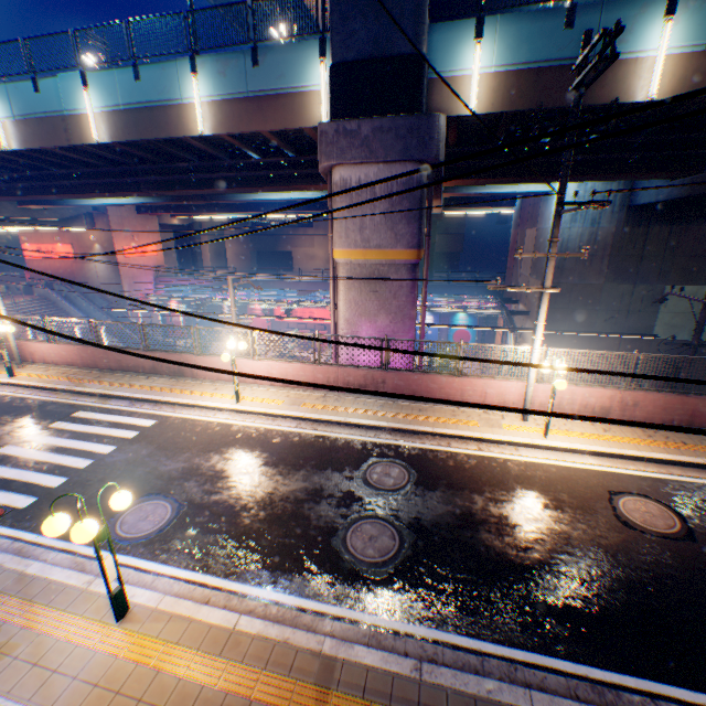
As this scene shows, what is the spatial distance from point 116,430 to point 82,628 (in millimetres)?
6942

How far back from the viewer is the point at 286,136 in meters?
14.6

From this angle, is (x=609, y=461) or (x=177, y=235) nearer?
(x=609, y=461)

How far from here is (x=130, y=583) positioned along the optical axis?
6207 millimetres

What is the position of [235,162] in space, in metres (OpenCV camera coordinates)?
(-5.61, -9.08, 16.84)

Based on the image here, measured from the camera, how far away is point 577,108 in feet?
27.9

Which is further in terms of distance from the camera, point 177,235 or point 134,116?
point 177,235

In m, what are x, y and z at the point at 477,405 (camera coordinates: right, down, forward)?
(0.86, 0.36, 2.44)

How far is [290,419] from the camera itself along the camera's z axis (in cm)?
1169

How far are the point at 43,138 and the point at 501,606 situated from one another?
23043 mm

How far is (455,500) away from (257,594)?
457 centimetres

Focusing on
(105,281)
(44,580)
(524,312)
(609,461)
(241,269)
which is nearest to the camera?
(44,580)

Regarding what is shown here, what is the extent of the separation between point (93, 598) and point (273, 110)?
14.8m

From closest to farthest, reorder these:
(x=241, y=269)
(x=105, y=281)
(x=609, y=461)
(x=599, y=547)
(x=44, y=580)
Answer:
(x=44, y=580) < (x=599, y=547) < (x=609, y=461) < (x=105, y=281) < (x=241, y=269)

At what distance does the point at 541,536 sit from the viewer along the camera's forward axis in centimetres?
715

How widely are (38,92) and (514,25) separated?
18.5 metres

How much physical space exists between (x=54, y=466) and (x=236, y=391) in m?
5.14

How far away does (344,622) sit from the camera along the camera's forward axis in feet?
18.2

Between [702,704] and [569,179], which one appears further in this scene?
[569,179]

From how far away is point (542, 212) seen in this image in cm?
2117

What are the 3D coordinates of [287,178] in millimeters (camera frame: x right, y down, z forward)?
(-3138, -8358, 16875)

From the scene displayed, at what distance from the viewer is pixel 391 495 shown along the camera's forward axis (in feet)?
27.2

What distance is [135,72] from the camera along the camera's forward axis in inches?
535
